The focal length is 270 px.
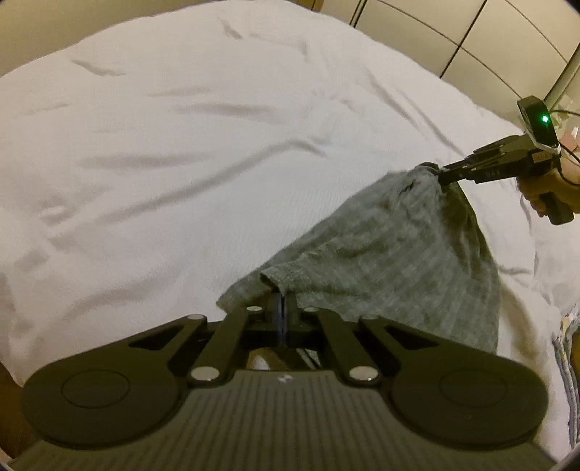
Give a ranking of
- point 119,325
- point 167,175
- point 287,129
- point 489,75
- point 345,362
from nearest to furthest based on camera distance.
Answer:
point 345,362
point 119,325
point 167,175
point 287,129
point 489,75

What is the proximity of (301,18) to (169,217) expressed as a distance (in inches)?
33.08

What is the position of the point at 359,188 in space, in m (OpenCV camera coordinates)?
(0.085, -0.048, 0.327)

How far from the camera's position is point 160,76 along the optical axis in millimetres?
340

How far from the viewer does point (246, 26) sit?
20.44 inches

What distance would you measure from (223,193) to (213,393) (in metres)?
0.22

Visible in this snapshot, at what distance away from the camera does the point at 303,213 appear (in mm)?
276

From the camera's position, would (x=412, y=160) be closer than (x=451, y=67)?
Yes

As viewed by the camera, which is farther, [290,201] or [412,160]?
[412,160]

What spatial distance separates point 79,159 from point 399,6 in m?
2.08

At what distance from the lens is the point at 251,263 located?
0.740 ft

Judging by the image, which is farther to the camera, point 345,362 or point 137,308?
point 137,308

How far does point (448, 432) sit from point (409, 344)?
4.2 cm

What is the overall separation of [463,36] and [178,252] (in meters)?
2.14

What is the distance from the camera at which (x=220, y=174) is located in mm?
269

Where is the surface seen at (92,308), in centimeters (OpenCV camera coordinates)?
(-14.4, 5.8, 15.1)

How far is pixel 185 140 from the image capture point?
280 millimetres

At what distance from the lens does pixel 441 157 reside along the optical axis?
0.48 metres

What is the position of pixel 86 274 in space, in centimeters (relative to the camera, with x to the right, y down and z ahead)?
(-15.5, 3.6, 16.1)

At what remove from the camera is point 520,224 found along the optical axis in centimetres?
47.5

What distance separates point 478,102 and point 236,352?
225.1 cm

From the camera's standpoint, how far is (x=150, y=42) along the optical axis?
15.57 inches

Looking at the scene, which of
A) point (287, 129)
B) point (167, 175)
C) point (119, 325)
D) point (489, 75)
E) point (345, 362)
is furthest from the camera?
point (489, 75)
